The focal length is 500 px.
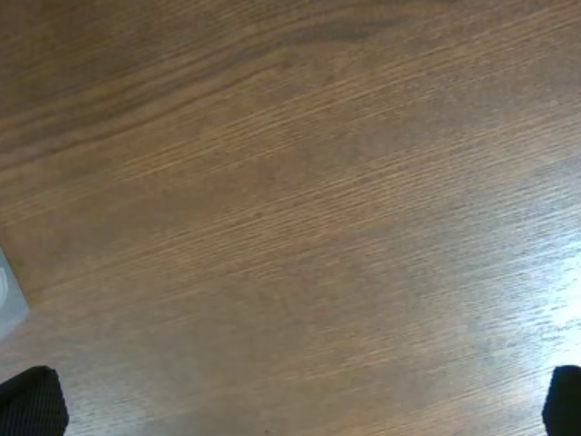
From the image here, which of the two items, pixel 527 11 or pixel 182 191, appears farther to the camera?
pixel 182 191

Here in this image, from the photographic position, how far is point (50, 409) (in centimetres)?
9.4

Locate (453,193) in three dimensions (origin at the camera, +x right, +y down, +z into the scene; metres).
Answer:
(0.092, -0.014, 0.279)

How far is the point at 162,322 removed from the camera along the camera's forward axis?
31.6 cm

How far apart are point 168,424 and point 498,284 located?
0.752ft

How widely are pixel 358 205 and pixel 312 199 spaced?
2.7 cm

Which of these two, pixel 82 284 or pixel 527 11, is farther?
pixel 82 284

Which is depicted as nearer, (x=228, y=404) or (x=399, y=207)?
(x=399, y=207)

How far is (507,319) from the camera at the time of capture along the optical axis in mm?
294

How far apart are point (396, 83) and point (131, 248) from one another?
0.18m

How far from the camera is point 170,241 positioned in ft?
0.99

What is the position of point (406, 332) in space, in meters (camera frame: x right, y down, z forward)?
(0.070, 0.069, 0.302)

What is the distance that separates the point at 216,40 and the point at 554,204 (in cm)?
20.7

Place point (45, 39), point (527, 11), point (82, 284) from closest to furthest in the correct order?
point (527, 11) < point (45, 39) < point (82, 284)

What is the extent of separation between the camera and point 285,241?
29.5cm

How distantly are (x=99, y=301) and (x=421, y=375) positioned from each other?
206 millimetres

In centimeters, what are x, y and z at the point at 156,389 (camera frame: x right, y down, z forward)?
(-8.7, 11.2, 32.9)

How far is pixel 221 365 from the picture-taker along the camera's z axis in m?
0.32

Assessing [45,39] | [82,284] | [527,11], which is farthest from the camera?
[82,284]

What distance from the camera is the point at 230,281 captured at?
305 millimetres

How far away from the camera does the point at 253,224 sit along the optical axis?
29.5cm

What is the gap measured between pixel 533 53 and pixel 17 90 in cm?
28.7

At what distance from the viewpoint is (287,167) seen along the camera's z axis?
0.934ft
